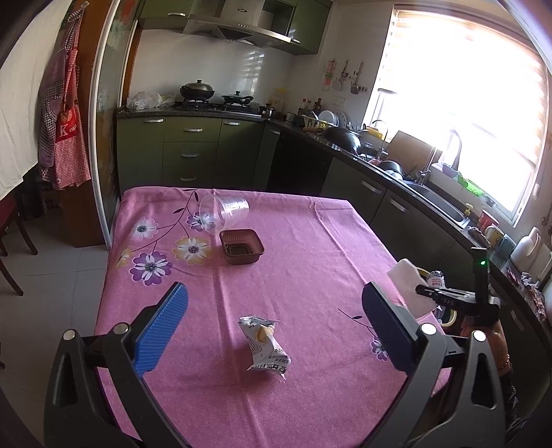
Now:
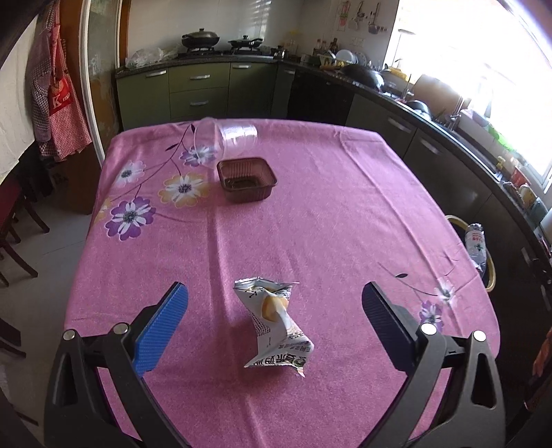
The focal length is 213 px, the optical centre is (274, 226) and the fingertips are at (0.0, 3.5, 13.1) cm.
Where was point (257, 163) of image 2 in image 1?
[249, 234]
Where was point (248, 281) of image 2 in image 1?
[247, 318]
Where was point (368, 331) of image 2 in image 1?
[330, 354]
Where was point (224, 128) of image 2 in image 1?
[224, 202]
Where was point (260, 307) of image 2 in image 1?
[255, 334]
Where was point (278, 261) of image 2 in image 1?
[264, 306]
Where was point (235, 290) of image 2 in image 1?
[239, 324]
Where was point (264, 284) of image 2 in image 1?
[257, 320]
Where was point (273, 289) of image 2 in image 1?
[263, 324]
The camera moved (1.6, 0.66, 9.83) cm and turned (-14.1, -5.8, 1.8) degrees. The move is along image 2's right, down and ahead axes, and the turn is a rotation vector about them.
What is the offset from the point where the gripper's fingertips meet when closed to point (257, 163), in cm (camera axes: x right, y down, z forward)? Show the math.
Match in image 1: (249, 234)
Lens distortion: too large to triangulate
Depth ~ 29.0 cm
Right of the camera ~ -2.4 cm
Down from the camera ~ -8.8 cm
Offset = (right, down, depth) - fingertips = (-2.4, -8.8, 29.0) - (0.0, 3.5, 13.1) = (-2.4, -12.3, 15.9) cm
Between the fingers? no
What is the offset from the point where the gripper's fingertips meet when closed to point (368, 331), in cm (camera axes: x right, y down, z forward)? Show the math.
Match in image 1: (330, 354)
Lens distortion: too large to triangulate
Depth ~ 17.3 cm
Right of the camera ~ 9.1 cm
Down from the camera ~ 10.2 cm
Offset = (right, down, depth) - fingertips = (9.1, 10.2, 17.3) - (0.0, 3.5, 13.1) = (9.1, 6.7, 4.2) cm
Between the fingers? no
